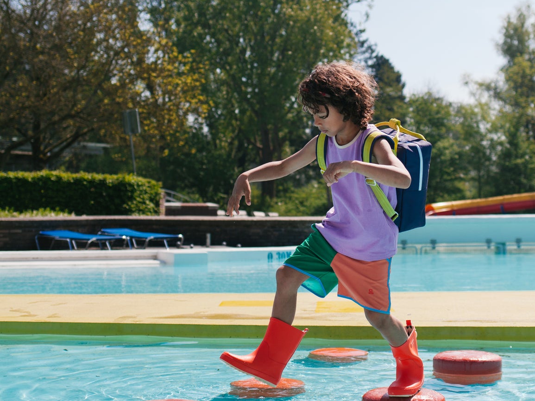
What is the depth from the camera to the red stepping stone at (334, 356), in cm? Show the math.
Edge pixels: (308, 355), (368, 355)
Actual size across the view ≈ 36.3 cm
Apparent size = 368 - 308 = 60 px
Focal length ≈ 830 px
Distance from the camera = focal length · actual size / apparent size = 830 · 36.3 / 60 = 502.1 cm
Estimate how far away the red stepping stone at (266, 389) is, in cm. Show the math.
Edge pixels: (229, 388), (305, 387)
Actual size across the view ≈ 38.6 cm
Apparent size = √((305 - 229)² + (388 - 387)²) = 76 px
Distance from the camera = focal length · actual size / apparent size = 830 · 38.6 / 76 = 421.6 cm
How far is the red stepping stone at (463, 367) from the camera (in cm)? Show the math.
Edge pixels: (432, 367), (501, 367)
Actual size across the view ≈ 36.9 cm
Apparent size = 501 - 432 = 69 px
Distance from the camera = focal length · actual size / apparent size = 830 · 36.9 / 69 = 443.9 cm
